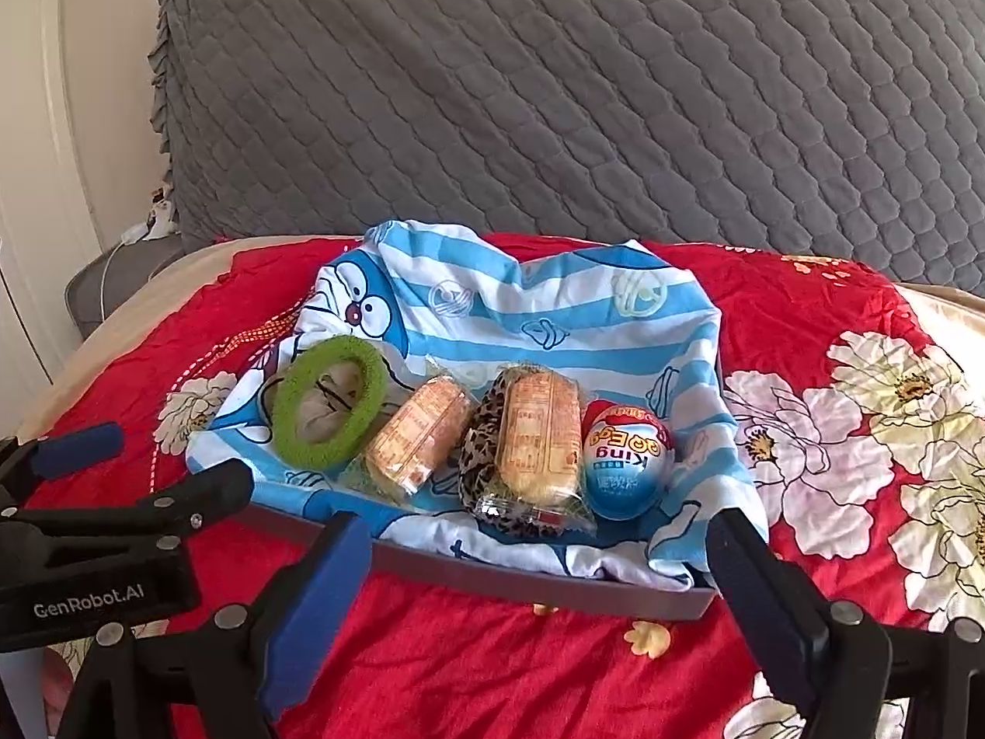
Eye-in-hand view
Prompt: Estimate the true distance between the red floral bedspread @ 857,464 and the wrapped snack cake @ 419,437. Report lengths in inches. A rough figure will do.
Response: 11 in.

Prompt: Nearer to camera: the grey tray, or the blue-striped cartoon cloth?
Response: The grey tray.

Prompt: Which object lies further away from the lens, the grey quilted headboard cover or the leopard scrunchie?
Response: The grey quilted headboard cover.

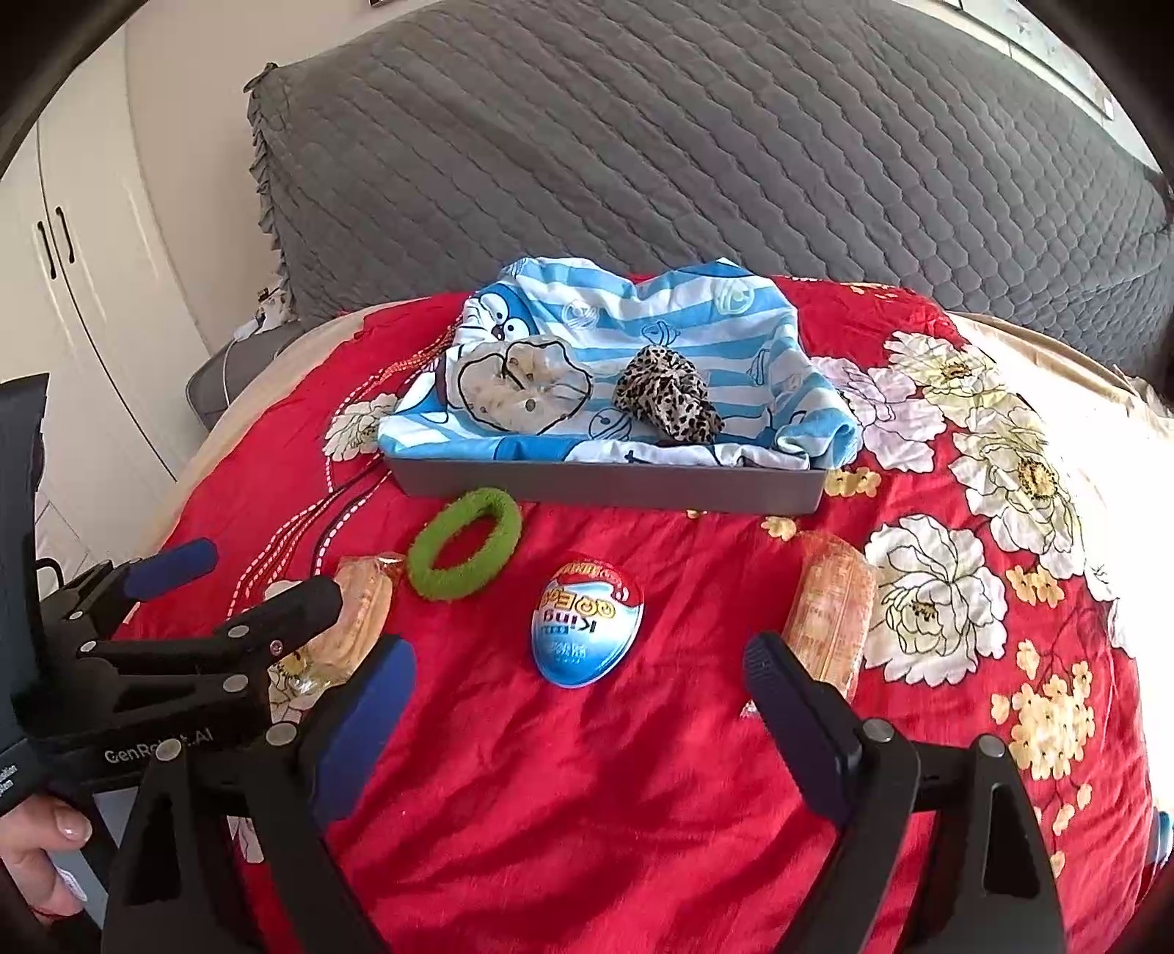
Prompt: Estimate the true distance between the grey tray @ 609,489 and the egg-shaped toy pack @ 588,623. Report lengths in inches. A rough figure will do.
Response: 4 in.

Prompt: Nearer to camera: the blue-and-white cartoon cloth, or the grey tray?
Response: The grey tray.

Prompt: Which object lies further away from the lens, the white scrunchie @ 524,382 or the egg-shaped toy pack?
Response: The white scrunchie.

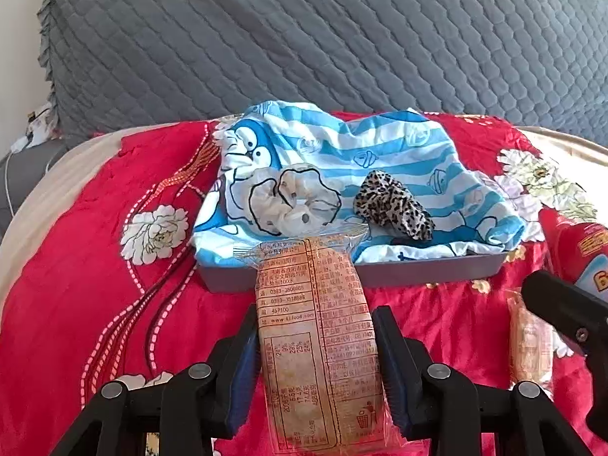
Prompt: Estimate the true distance between the long snack packet @ 317,349 and the tray @ 427,272. Report lengths in inches. A rough figure will do.
Response: 8 in.

Prompt: Nearer to camera: the grey quilted headboard cover, or the tray?
Response: The tray.

Prompt: Which object lies further away from the lens, the ruffled cream scrunchie @ 290,200 or the long snack packet?
Response: The ruffled cream scrunchie.

